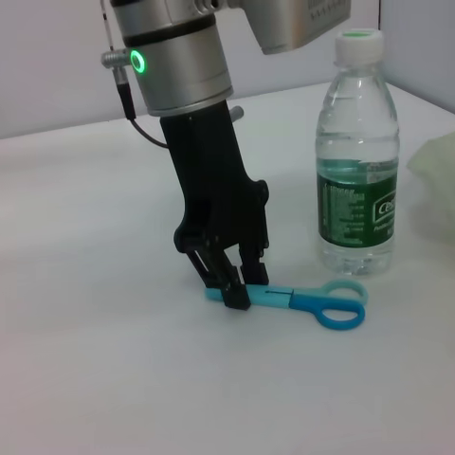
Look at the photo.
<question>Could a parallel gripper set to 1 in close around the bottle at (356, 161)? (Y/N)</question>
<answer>N.</answer>
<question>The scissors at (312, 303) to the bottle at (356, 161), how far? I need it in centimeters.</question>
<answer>Somewhere around 10.7 cm.</answer>
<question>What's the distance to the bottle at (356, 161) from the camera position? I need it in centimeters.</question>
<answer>Maybe 40.4 cm.</answer>
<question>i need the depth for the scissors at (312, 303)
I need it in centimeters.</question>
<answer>Around 41.8 cm.</answer>
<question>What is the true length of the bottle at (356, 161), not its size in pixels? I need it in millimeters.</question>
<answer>I make the bottle at (356, 161) about 180 mm.</answer>
